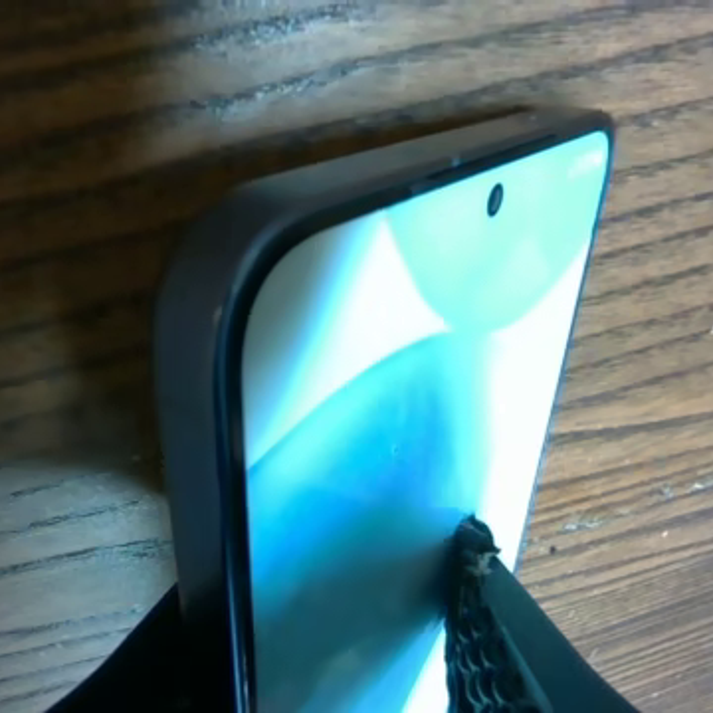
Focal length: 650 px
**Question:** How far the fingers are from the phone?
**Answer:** From the fingertips, the distance to the phone comes to 4.8 cm.

